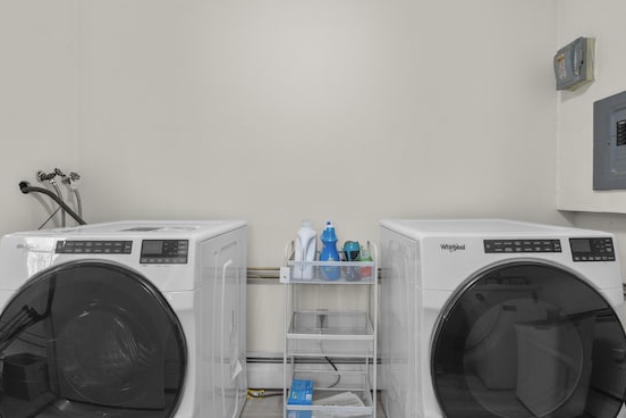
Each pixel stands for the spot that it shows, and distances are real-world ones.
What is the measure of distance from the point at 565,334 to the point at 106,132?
2252 mm

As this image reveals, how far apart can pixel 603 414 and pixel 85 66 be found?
2690 mm

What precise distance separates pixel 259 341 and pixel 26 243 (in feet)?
3.90

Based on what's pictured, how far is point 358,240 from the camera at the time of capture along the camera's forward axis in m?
2.05

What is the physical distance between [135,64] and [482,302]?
2.02 meters

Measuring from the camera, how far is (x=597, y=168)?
175 centimetres

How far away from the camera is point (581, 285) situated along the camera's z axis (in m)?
1.18

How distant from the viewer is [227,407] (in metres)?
1.63

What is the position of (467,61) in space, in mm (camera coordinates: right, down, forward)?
(822, -779, 2025)

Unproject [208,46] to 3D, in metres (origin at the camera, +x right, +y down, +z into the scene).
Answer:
(-0.56, -0.87, 2.06)

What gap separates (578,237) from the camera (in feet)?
4.00

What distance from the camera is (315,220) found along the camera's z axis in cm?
207

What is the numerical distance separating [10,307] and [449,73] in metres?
2.12

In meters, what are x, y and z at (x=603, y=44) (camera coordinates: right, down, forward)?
(1.31, -0.74, 1.70)

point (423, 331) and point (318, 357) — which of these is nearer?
point (423, 331)

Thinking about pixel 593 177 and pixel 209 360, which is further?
pixel 593 177

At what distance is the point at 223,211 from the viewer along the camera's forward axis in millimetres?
2080

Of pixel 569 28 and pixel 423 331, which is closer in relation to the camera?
pixel 423 331

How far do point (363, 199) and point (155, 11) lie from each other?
1.49m

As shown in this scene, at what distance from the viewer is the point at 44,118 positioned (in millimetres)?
1897

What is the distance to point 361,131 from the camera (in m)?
2.05
